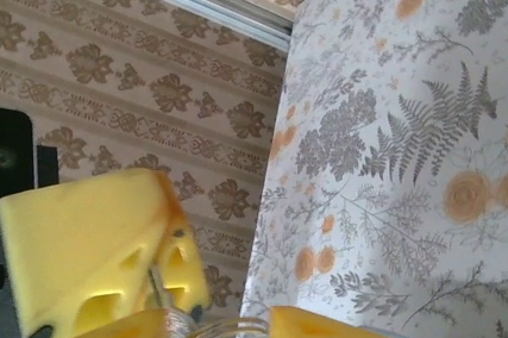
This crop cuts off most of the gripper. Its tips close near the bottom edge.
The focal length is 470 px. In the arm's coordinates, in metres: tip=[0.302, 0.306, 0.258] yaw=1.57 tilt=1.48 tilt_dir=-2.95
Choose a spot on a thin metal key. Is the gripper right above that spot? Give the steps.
Thin metal key: pixel (158, 288)
Going straight down, the gripper lands: right of the picture
Offset right in the picture ≈ -0.012 m
Offset up in the picture ≈ 0.016 m
Picture right, in the arm's axes = (cos(yaw), sin(yaw)) = (cos(1.57), sin(1.57)) = (0.001, 1.000)
Picture up, in the arm's axes = (-sin(yaw), cos(yaw)) = (-1.000, 0.001)
Move = offset right · picture right + offset up · picture up = -0.012 · (0.001, 1.000) + 0.016 · (-1.000, 0.001) = (-0.016, -0.012) m
Goal = tip + move = (0.302, 0.306) + (-0.016, -0.012) = (0.286, 0.294) m
Distance to move = √((-0.016)² + (-0.012)²) = 0.02000 m
Lined up (within 0.02 m)? 0.02000 ≥ 0.02, so no
